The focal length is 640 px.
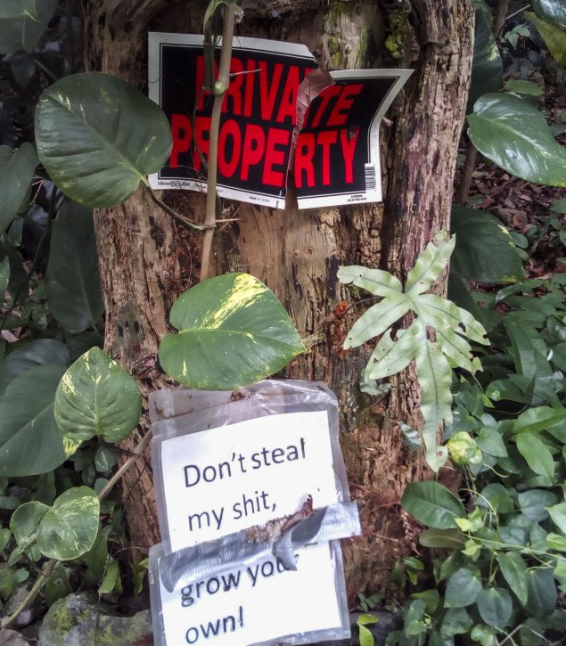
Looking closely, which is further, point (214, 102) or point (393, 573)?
point (393, 573)

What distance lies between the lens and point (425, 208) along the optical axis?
3.40 ft

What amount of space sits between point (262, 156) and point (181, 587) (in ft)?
2.14

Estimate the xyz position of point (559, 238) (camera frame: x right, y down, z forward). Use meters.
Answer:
(0.92, -0.28, 2.17)

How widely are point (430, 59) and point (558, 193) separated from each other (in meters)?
1.89

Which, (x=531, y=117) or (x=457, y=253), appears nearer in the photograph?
(x=531, y=117)

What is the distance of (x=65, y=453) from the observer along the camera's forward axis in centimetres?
101

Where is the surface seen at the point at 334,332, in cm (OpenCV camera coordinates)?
(8, 2, 105)

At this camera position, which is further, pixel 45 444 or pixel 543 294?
pixel 543 294

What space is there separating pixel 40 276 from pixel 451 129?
1.25 meters

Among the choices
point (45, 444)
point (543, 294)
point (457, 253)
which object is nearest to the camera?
point (45, 444)

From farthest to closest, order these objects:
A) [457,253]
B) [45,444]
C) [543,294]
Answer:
[543,294] > [457,253] > [45,444]

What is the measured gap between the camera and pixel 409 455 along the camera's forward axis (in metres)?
1.15

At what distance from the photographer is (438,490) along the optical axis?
1.06 metres

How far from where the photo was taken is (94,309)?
1289mm

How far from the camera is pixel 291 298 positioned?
1033mm

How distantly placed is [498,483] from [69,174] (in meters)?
0.85

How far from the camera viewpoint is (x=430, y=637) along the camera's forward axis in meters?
1.00

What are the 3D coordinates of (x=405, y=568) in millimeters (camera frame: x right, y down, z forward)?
(218, 439, 1158)

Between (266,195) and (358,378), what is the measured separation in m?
0.35

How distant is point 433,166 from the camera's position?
40.2 inches

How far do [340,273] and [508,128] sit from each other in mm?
389

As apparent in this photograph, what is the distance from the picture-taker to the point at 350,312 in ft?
3.41
